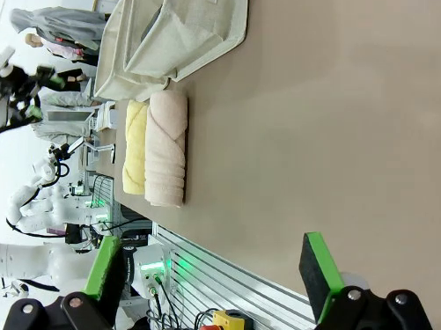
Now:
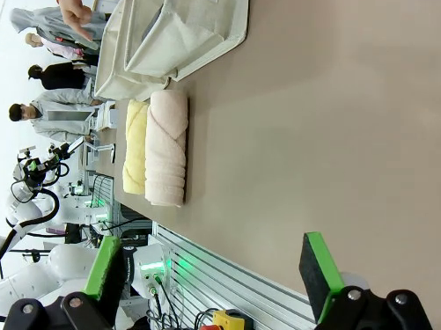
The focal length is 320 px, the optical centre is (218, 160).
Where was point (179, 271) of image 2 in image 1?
[179, 271]
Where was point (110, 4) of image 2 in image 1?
[110, 5]
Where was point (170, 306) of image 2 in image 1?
[170, 306]
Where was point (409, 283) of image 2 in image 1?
[409, 284]
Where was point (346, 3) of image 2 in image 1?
[345, 4]
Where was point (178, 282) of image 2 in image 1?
[178, 283]
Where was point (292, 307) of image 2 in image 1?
[292, 307]
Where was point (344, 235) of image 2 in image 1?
[343, 235]
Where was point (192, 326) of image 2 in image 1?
[192, 327]
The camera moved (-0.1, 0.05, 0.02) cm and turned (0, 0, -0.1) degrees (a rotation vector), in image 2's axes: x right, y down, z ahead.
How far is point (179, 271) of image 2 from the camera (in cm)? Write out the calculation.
Match in image 1: (179, 271)
Lens distortion: too large to triangulate
Estimated depth ≈ 96.9 cm
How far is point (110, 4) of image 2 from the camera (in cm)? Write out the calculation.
Match in image 1: (110, 5)
Lens distortion: too large to triangulate
Estimated depth ≈ 374.2 cm
